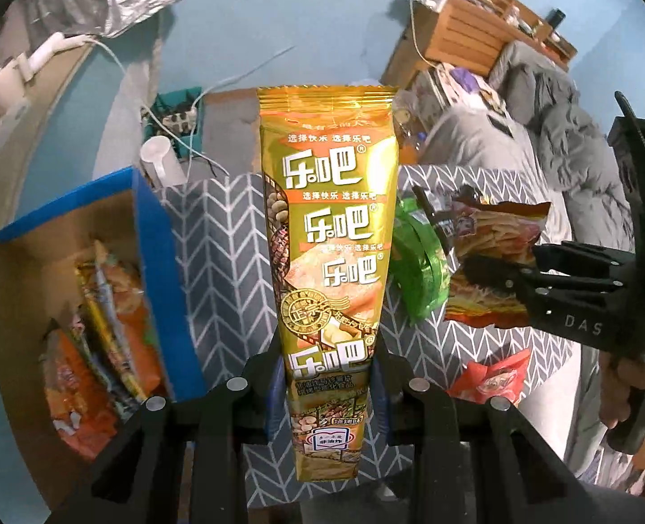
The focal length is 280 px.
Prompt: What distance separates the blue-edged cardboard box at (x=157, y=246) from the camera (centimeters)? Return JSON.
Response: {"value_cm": 20.8}

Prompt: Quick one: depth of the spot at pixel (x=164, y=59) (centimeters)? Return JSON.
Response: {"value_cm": 80.2}

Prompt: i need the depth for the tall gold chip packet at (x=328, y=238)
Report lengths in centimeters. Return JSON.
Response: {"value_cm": 8.1}

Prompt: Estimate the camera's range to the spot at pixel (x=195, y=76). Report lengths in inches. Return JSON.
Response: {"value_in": 37.9}

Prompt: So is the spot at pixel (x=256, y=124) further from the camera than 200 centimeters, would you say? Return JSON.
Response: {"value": false}

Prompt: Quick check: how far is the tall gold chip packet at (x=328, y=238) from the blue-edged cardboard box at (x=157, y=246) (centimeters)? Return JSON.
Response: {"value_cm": 19.3}

